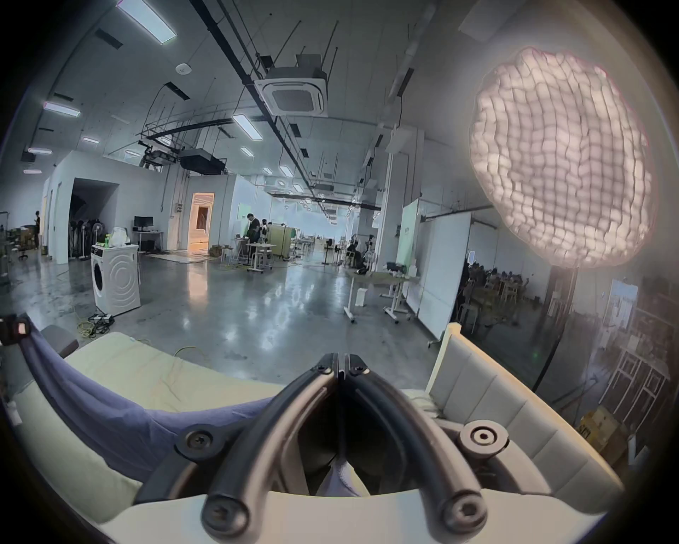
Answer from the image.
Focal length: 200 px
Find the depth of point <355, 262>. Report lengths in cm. 692.4 cm
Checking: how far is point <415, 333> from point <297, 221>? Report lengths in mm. 5538 mm
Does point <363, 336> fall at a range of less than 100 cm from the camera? nope
